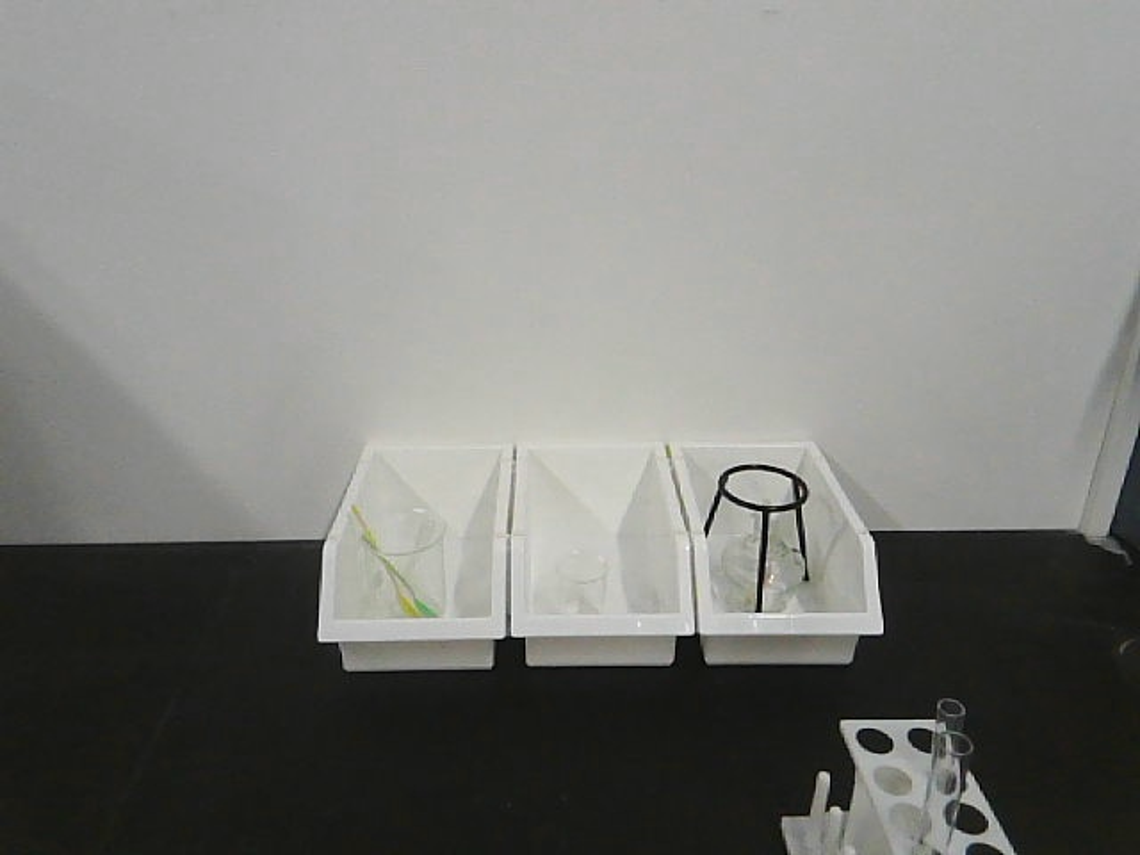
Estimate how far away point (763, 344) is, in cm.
87.4
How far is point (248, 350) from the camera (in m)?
0.864
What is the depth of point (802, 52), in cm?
76.8
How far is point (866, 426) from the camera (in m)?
0.920
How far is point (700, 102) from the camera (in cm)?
78.3
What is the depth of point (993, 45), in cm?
77.0
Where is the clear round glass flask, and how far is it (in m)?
(782, 565), 0.852 m
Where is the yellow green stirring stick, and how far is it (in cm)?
(412, 606), 83.0 cm
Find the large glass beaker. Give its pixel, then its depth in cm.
(398, 549), 92.7 cm
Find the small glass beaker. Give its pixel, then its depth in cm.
(581, 576), 88.0 cm
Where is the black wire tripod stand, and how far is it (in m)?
(722, 492), 0.920 m
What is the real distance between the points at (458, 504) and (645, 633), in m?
0.279
